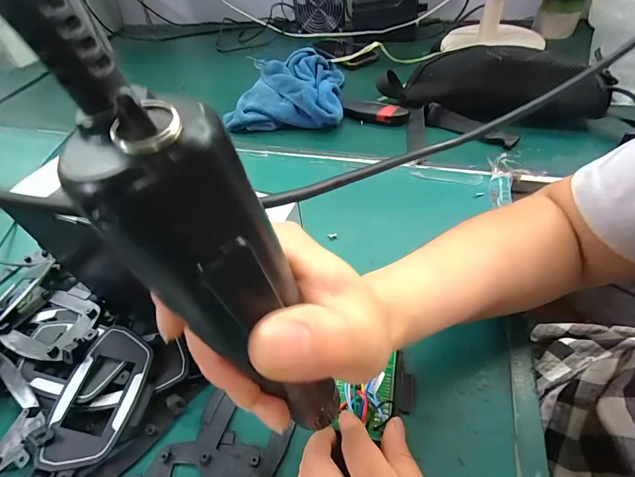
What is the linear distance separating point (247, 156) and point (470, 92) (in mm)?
354

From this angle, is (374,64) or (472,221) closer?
(472,221)

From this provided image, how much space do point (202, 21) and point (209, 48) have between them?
239 millimetres

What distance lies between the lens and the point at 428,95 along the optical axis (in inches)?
21.42

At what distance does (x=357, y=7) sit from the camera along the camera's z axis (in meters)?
0.763

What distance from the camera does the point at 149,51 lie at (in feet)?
2.899

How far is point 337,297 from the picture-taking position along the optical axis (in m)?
0.134

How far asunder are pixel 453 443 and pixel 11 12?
1197 millimetres

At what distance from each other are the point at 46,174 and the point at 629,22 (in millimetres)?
780

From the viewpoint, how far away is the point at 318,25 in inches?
32.86

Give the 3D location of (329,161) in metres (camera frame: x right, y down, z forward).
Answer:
(0.017, -0.113, 0.488)

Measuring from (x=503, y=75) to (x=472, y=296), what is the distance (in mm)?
428

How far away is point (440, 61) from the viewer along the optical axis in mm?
519

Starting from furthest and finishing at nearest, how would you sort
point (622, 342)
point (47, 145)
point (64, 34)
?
point (64, 34) > point (47, 145) > point (622, 342)

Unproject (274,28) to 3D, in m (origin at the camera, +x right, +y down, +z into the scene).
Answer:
(-0.110, -0.540, 0.863)

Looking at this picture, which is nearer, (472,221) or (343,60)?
(472,221)

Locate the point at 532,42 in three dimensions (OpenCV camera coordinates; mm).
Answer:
(453, -414, 706)

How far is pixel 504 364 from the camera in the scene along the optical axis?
26.9cm

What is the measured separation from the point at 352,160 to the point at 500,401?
0.338m

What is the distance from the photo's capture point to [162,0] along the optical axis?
0.993 meters

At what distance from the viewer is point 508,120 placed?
249mm

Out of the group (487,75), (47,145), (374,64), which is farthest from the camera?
(374,64)
